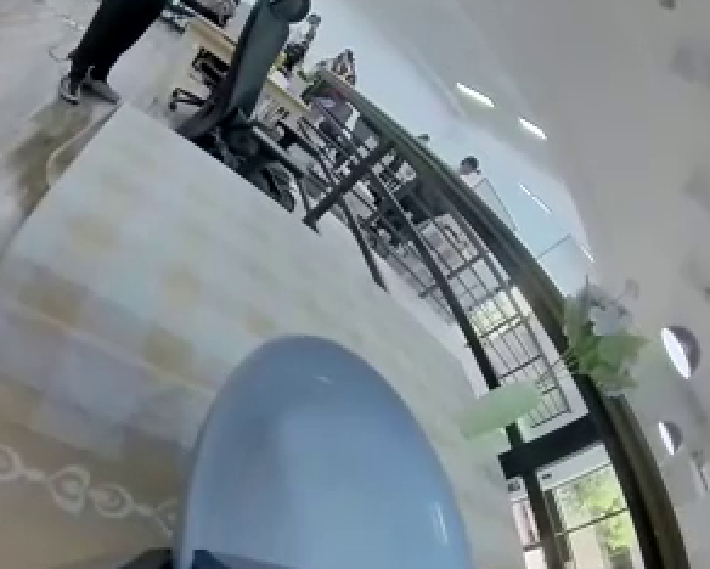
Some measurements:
Q1. depth from camera for pixel x=40, y=451
I need it in inches. Tell me briefly.
A1. Somewhere near 3.5 inches.

Q2. Measure pixel x=32, y=438 to pixel x=74, y=203, straight line. I need it in inches. Answer in a sentence.
A2. I get 6.4 inches.

Q3. What's the camera's distance to pixel x=297, y=417? I need it in inches. Tell me briefly.
A3. About 7.0 inches.

Q4. Could you check if pixel x=458, y=96 is closer to the camera than 400 inches? Return a boolean.
A4. true

Q5. Estimate how far from the lens pixel x=344, y=113 is. I need it in inches. Tell me briefly.
A5. About 179.3 inches.

